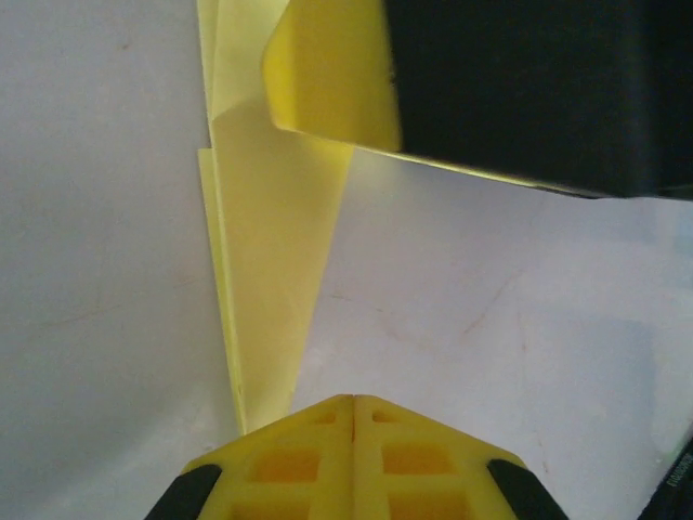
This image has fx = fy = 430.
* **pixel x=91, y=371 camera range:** 3.5 in
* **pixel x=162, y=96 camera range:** 3.6 in
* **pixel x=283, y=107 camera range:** 3.3 in
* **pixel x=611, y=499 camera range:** 10.8 in
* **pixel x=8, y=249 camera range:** 3.1 in
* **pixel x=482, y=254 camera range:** 6.5 in
